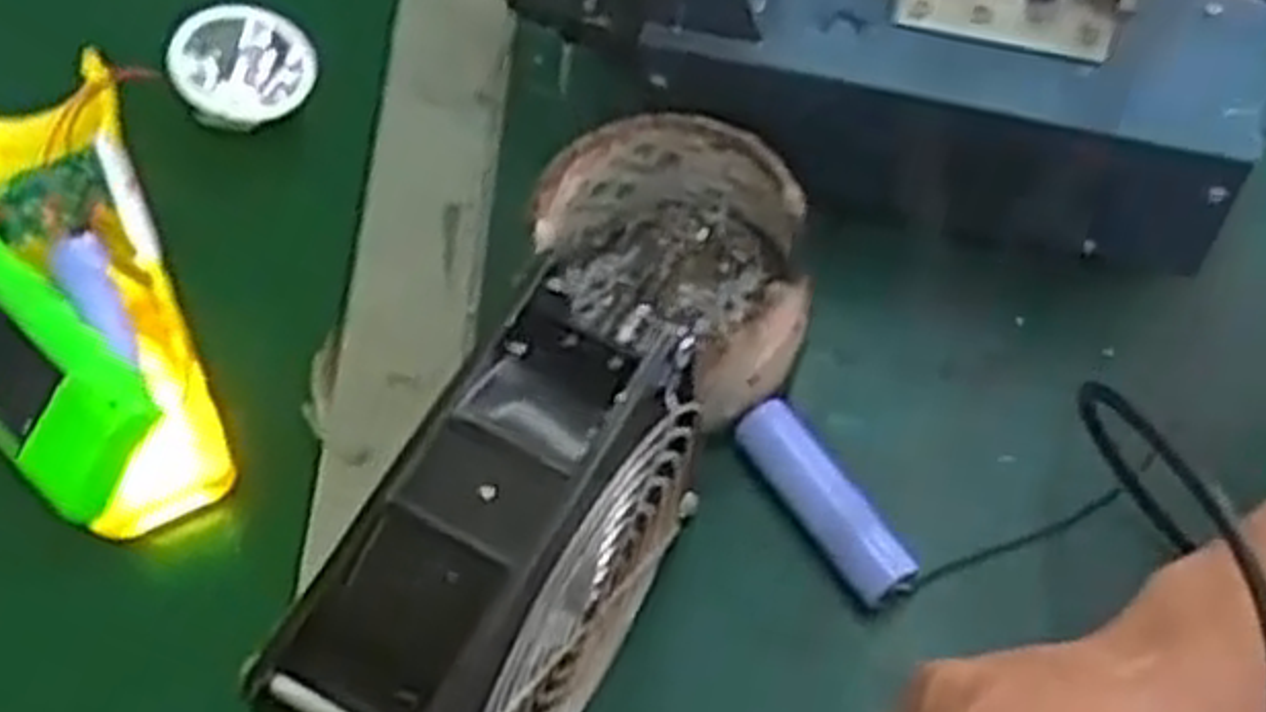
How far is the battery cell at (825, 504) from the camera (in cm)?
41.6
